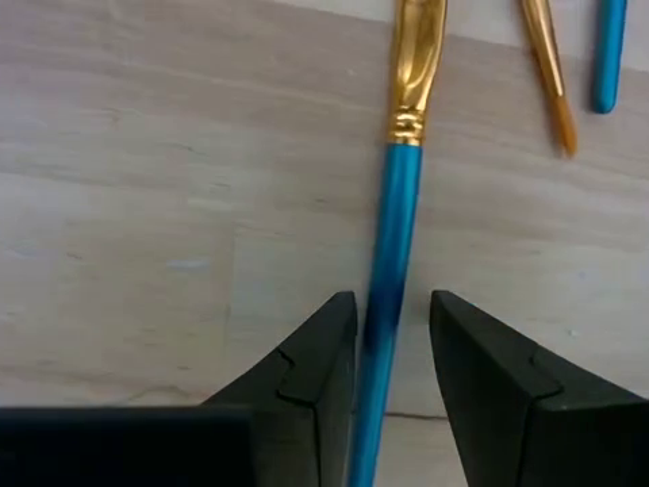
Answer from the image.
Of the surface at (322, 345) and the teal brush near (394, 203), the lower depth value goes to the surface at (322, 345).
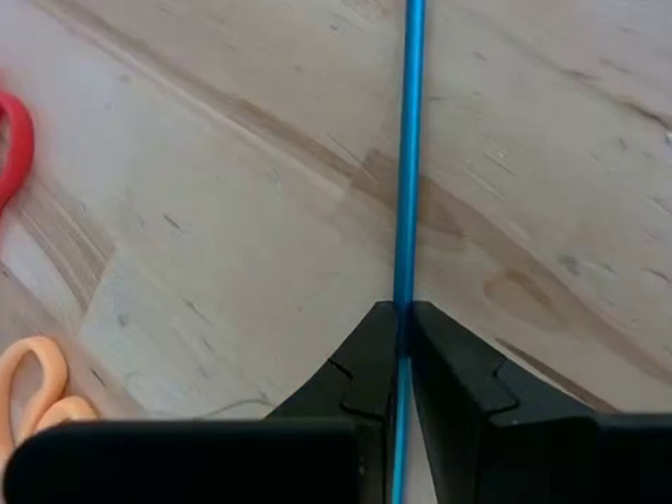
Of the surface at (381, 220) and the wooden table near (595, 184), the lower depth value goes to the wooden table near (595, 184).
